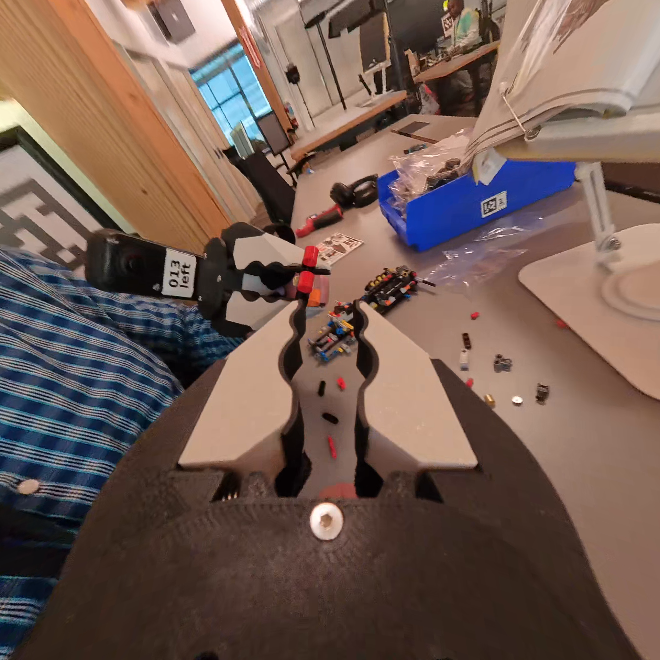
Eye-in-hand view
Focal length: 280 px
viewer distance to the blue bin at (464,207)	0.465 m.
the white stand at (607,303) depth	0.290 m.
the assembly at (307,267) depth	0.158 m.
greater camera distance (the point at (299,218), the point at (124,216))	The point at (299,218).
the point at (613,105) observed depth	0.188 m.
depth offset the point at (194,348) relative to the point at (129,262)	0.208 m.
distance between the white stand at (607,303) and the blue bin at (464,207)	0.258 m.
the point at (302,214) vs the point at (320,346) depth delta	0.643 m.
